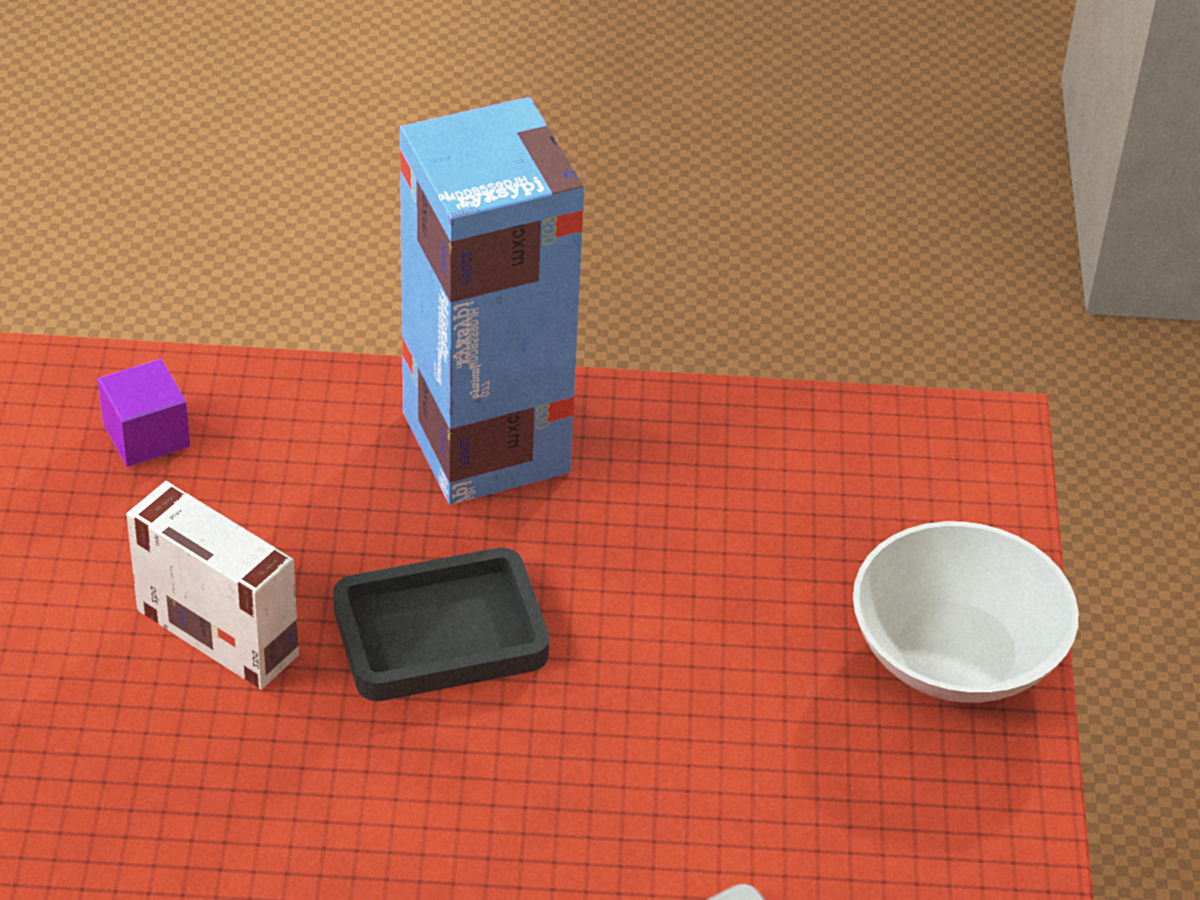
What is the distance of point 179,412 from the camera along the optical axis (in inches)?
61.34

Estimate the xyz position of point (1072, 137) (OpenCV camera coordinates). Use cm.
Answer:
(47.1, -31.1, 290.1)

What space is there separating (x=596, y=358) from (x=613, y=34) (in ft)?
1.584

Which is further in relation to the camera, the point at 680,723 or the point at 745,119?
the point at 745,119

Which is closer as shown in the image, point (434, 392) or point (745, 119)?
point (434, 392)

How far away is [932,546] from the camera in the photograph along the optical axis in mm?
1516

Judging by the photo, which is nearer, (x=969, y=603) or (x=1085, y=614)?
(x=969, y=603)

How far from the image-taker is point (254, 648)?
1445 millimetres

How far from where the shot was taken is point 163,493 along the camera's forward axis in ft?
4.772

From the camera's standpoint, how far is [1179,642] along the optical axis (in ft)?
8.137

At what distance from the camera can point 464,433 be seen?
152.3 cm

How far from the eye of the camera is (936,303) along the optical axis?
276.2 cm

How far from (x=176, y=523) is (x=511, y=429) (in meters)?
0.194

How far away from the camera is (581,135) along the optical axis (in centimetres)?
291.1

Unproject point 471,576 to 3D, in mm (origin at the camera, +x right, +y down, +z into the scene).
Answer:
(-67, 66, 1520)

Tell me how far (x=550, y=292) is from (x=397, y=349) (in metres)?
1.225

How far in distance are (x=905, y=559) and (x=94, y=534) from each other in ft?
1.397
